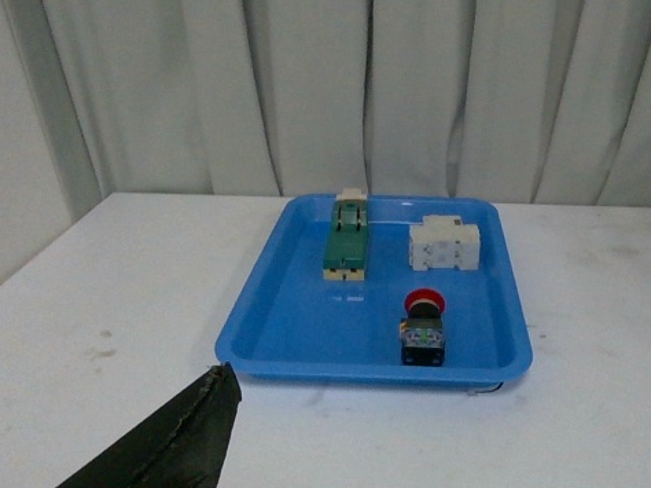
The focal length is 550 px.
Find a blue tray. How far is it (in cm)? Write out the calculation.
Pixel: (293, 331)
Edge pixels: (247, 281), (518, 297)
Size in the image = √((518 − 247)² + (297 − 281)²) = 271 px
Real size ≈ 26.3 cm
Distance = focal length × real size / size in the image = 550 × 26.3 / 271 = 53.4 cm
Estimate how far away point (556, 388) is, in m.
0.463
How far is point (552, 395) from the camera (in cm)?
45.5
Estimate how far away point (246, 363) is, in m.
0.437
